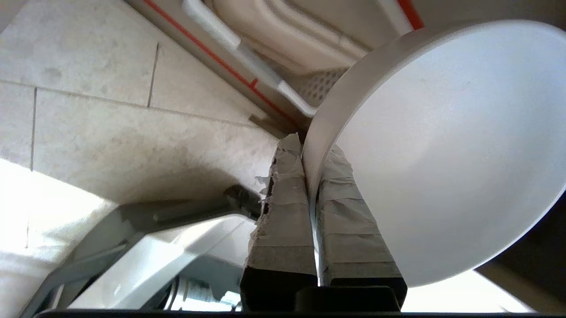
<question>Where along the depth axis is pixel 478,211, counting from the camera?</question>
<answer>Around 13.5 centimetres</answer>
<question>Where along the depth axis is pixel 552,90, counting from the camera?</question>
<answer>Around 10.2 centimetres</answer>
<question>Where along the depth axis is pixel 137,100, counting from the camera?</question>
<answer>Around 58.6 centimetres</answer>
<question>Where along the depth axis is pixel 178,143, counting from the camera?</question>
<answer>Around 65.3 centimetres</answer>
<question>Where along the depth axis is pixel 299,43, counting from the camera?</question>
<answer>Around 35.4 centimetres</answer>
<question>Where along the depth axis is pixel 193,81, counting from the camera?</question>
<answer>Around 62.0 centimetres</answer>
